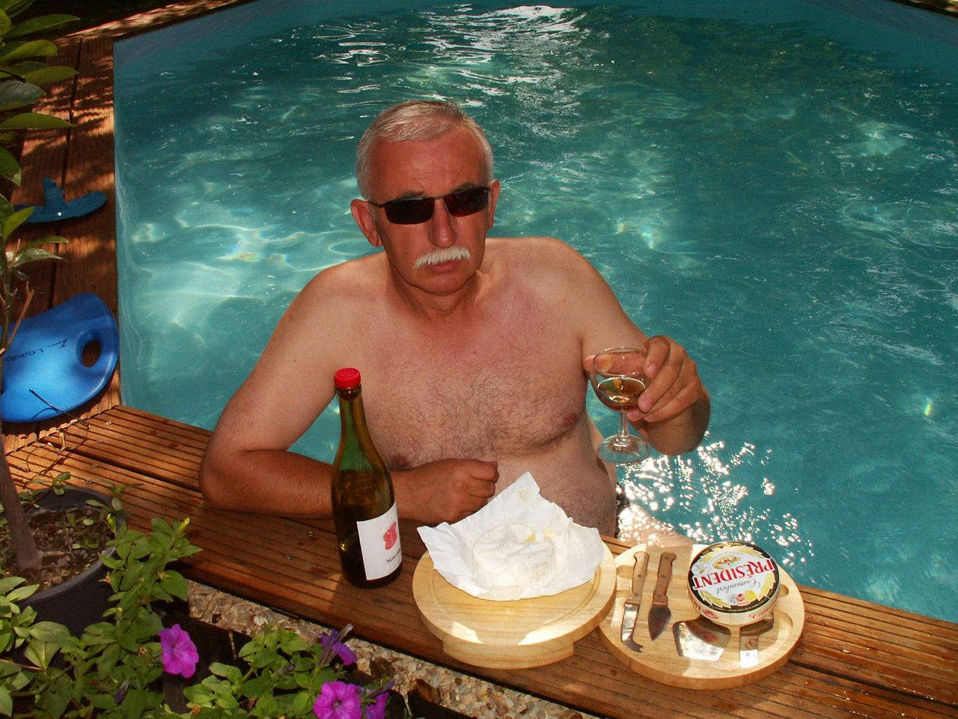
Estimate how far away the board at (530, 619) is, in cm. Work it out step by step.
Edges: (413, 597), (615, 588)
Real size ≈ 25.2 cm
Apparent size = sqrt((615 - 413)^2 + (597 - 588)^2) = 202 px
Focal length ≈ 970 px
Distance = focal length * real size / apparent size = 970 * 25.2 / 202 = 121.0 cm
